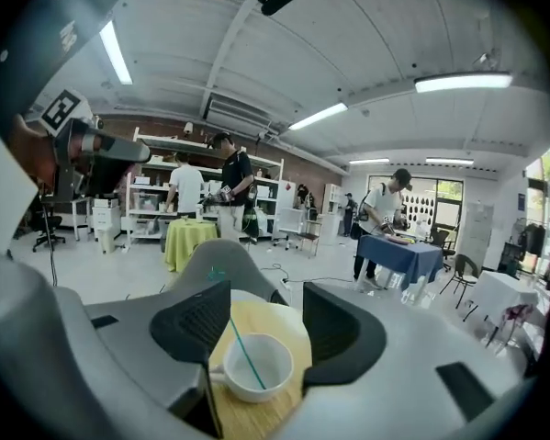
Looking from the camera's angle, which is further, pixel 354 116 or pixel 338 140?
pixel 338 140

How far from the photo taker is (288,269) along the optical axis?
2116 mm

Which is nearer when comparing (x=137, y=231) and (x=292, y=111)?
(x=137, y=231)

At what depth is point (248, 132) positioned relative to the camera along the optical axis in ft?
10.146

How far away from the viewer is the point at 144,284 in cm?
108.7

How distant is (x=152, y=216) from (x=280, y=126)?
3.469 meters

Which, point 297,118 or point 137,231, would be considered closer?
point 137,231

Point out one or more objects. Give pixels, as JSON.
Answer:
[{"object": "stick", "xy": [245, 353]}, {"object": "cup", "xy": [257, 367]}]

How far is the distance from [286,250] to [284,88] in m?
3.106

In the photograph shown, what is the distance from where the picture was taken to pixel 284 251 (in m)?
2.936

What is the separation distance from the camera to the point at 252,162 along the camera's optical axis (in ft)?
10.303

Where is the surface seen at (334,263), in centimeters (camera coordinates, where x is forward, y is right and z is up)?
(258.0, 117.2, -84.9)

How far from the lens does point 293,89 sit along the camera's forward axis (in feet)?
5.871

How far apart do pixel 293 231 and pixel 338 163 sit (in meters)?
3.895

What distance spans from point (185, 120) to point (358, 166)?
6.093m

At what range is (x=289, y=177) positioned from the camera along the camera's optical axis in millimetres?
4265

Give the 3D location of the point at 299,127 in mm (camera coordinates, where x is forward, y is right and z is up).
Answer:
(2403, 508, 1819)

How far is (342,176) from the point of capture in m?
5.636
